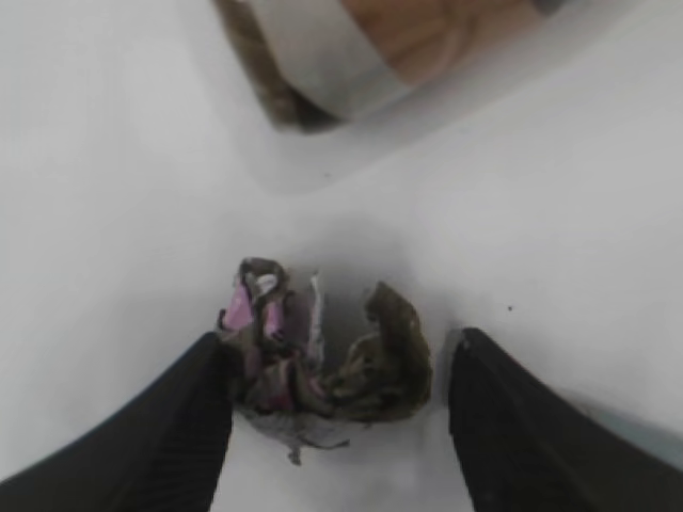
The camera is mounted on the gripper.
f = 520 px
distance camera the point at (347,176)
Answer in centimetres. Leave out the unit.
12.0
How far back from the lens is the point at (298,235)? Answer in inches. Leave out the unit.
4.8
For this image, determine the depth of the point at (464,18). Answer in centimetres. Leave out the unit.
7.2
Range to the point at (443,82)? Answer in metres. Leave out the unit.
0.119
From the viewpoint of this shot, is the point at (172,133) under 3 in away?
no
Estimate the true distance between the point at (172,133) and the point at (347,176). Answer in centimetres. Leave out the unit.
4.1
